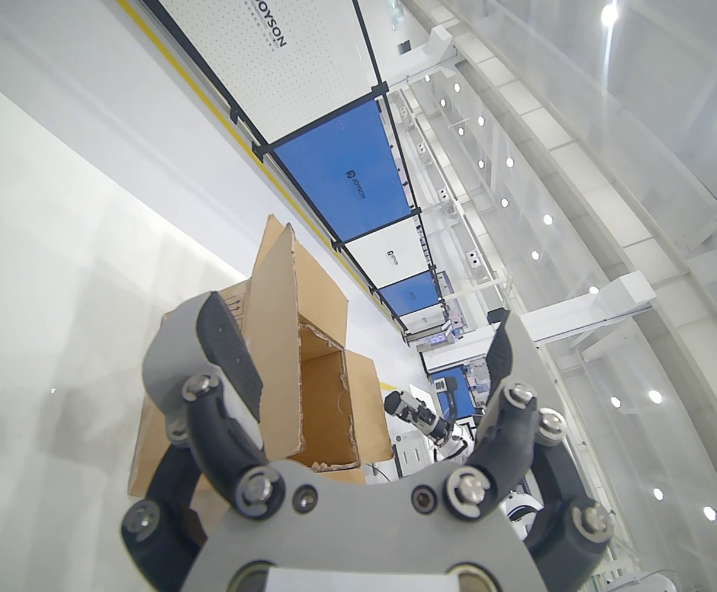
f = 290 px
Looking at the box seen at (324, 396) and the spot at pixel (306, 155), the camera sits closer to the box seen at (324, 396).
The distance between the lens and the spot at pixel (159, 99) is 147 cm.
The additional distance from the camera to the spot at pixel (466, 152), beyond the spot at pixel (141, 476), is 748 cm.
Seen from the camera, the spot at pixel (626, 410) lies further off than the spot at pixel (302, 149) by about 293 cm.
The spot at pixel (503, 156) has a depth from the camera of 685 cm.
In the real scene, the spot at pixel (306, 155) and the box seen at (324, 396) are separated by 240 cm, point to point.
